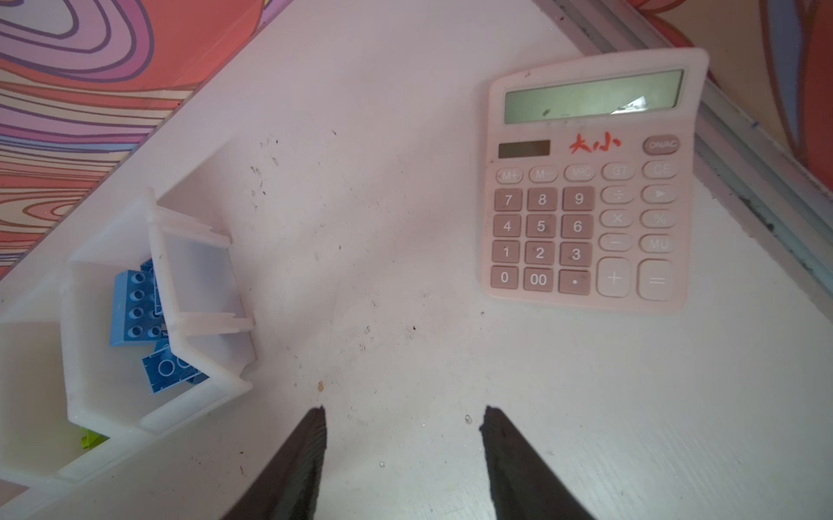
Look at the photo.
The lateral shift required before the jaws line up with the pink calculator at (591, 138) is 12.7 cm right.
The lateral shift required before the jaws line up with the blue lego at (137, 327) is 23.8 cm left.
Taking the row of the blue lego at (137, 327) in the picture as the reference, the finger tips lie below it.
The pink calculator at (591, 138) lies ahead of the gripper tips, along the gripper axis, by 13.9 cm.
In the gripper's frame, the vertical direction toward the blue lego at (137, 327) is down.
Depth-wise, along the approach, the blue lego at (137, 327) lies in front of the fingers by 15.3 cm.
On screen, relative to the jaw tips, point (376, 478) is lower.
